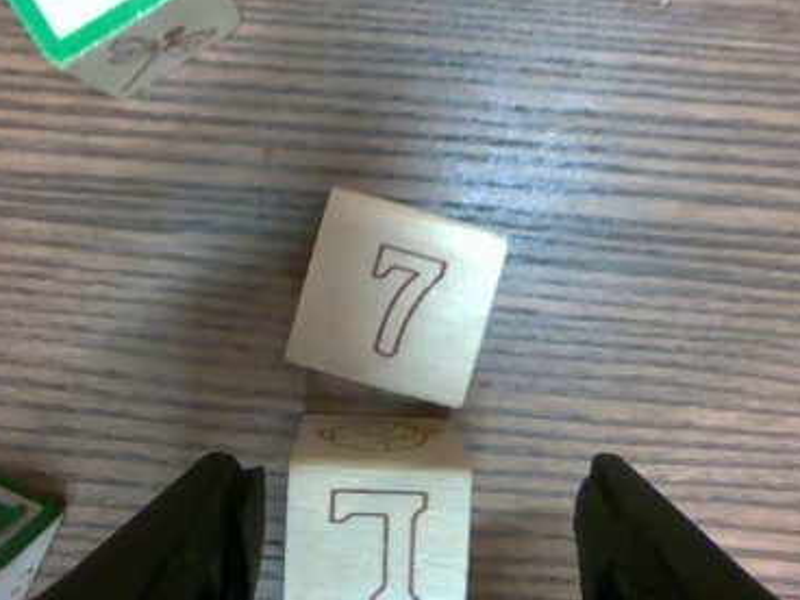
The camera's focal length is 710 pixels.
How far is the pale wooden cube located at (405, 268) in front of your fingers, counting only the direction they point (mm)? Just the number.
30
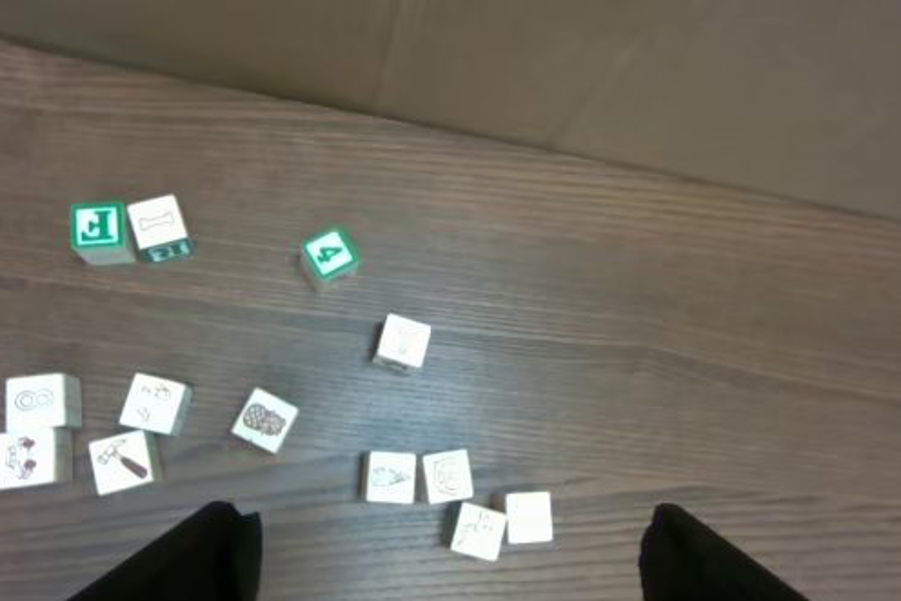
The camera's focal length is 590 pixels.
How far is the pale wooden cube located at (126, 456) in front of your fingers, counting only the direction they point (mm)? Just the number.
199
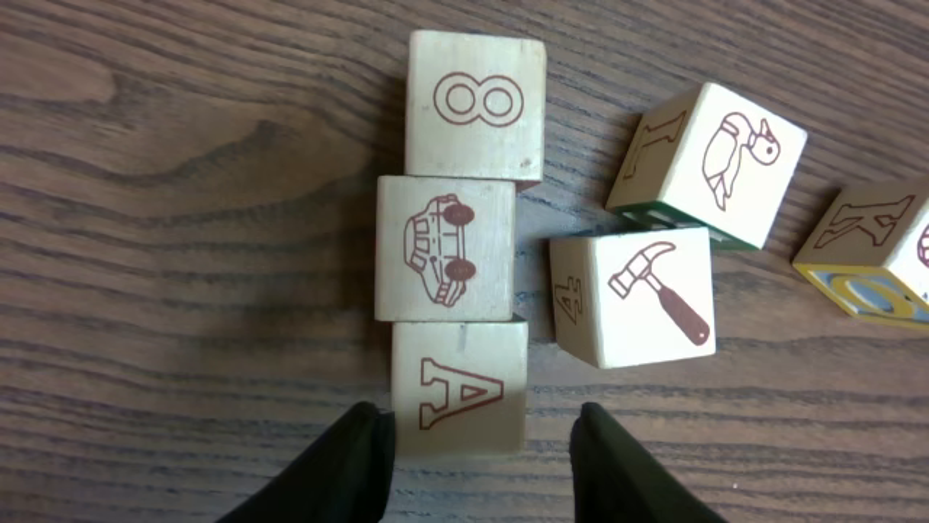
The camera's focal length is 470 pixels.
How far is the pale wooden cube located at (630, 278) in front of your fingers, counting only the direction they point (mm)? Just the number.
25
